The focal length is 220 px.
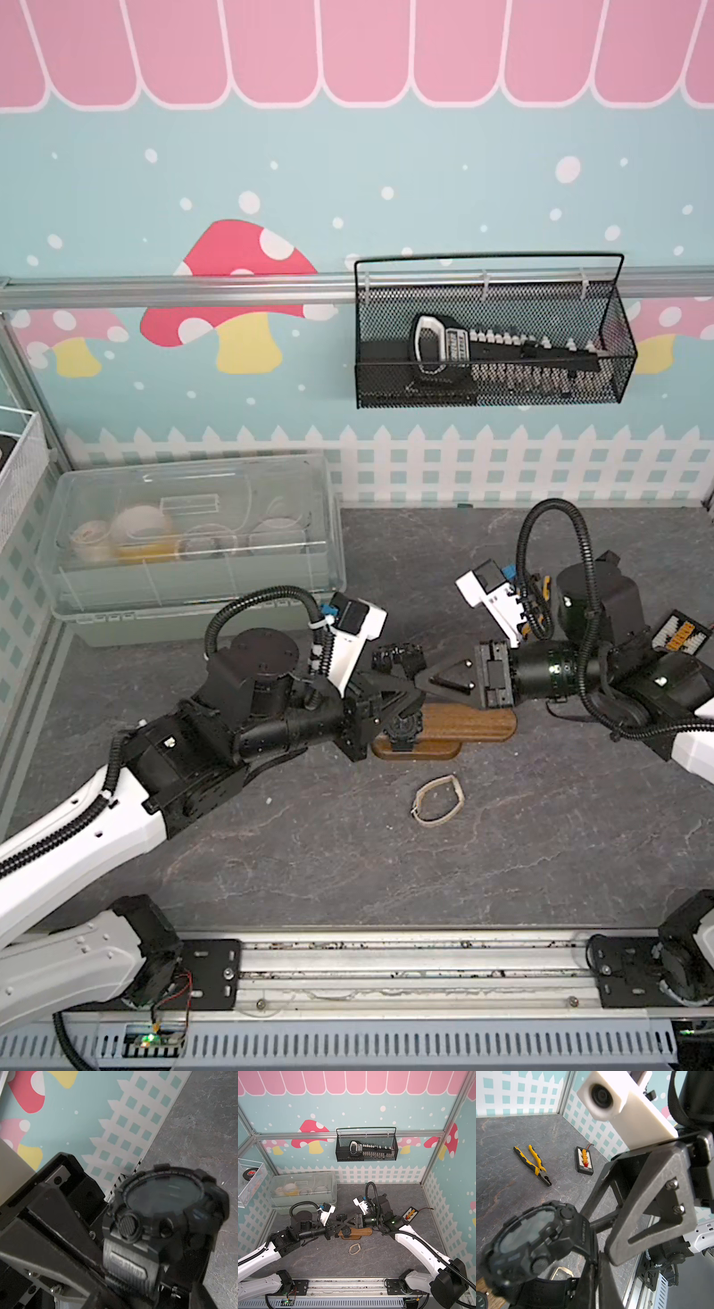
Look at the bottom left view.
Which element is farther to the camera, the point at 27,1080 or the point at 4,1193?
the point at 27,1080

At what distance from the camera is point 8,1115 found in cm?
61.9

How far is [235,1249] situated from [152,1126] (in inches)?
19.14

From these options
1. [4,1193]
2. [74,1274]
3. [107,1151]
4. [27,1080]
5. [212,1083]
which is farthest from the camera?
[107,1151]

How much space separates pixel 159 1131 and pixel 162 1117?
4.14 inches

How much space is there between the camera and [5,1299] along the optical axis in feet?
0.508

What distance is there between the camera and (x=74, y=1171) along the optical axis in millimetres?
164

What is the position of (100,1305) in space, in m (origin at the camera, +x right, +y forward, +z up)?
(-0.007, 0.094, -0.045)

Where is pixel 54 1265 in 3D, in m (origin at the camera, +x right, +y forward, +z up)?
(-0.033, 0.123, -0.037)

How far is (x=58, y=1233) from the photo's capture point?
0.127 metres

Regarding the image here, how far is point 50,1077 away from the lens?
0.594 meters

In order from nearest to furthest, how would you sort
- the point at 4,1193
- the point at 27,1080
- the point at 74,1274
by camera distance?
1. the point at 74,1274
2. the point at 4,1193
3. the point at 27,1080

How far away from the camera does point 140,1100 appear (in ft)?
2.225

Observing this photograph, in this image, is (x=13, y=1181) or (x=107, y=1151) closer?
(x=13, y=1181)

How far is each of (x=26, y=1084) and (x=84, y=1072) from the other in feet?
0.497

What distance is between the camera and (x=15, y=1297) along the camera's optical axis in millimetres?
159

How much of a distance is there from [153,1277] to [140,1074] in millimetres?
653

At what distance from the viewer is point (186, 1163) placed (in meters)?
0.504

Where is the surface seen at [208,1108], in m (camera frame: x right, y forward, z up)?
(0.210, 0.491, 0.177)

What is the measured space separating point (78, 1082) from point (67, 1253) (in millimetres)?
583

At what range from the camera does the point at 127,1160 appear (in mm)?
768

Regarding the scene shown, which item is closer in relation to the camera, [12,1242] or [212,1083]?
[12,1242]

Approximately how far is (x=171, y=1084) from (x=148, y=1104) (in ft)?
0.305
